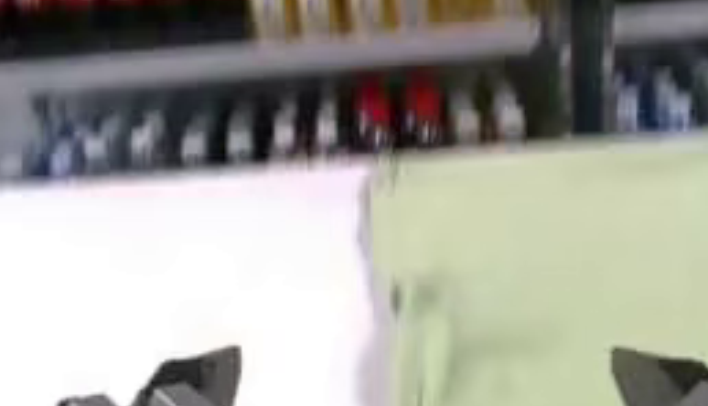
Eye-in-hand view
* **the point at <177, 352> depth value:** 476 mm
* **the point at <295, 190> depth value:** 652 mm
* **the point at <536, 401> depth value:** 413 mm
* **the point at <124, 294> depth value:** 538 mm
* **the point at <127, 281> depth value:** 552 mm
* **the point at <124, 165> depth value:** 1448 mm
